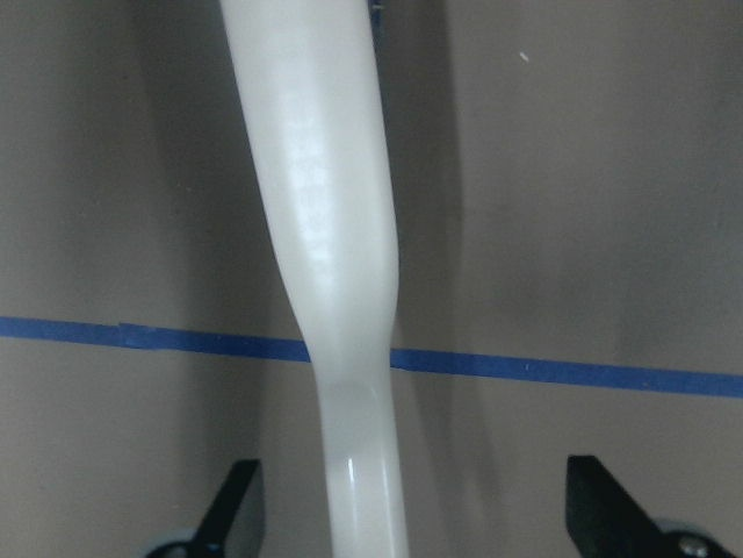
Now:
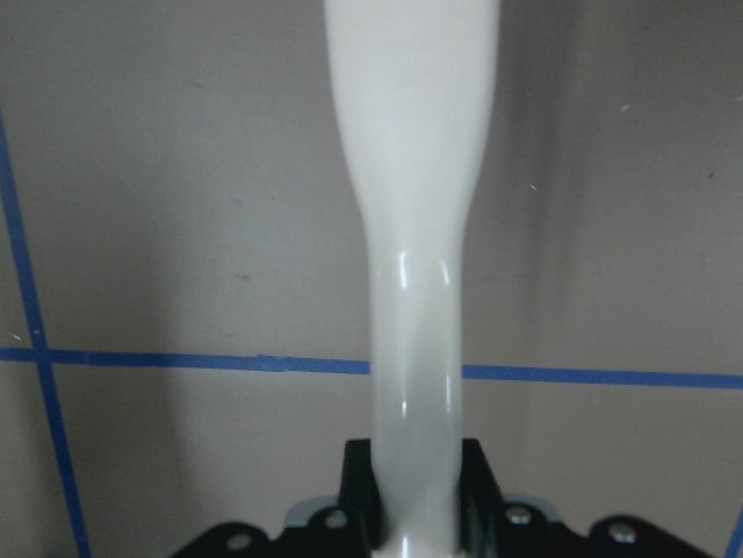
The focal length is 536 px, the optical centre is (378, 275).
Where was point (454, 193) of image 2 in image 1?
moved
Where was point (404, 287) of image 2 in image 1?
moved
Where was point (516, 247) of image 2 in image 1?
[479, 130]
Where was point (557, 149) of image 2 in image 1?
out of view
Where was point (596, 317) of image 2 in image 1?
[616, 260]
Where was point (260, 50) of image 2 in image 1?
out of view
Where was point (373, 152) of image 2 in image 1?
moved
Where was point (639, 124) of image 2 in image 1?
out of view
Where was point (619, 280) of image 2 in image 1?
[656, 194]
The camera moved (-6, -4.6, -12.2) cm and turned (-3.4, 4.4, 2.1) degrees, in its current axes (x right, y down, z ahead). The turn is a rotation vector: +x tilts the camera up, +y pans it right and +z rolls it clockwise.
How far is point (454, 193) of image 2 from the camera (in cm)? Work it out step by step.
Match in image 1: it moved, so can't triangulate
Depth ≈ 12.4 cm
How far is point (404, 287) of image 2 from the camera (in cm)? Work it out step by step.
Match in image 1: it moved, so can't triangulate
Depth ≈ 12.5 cm
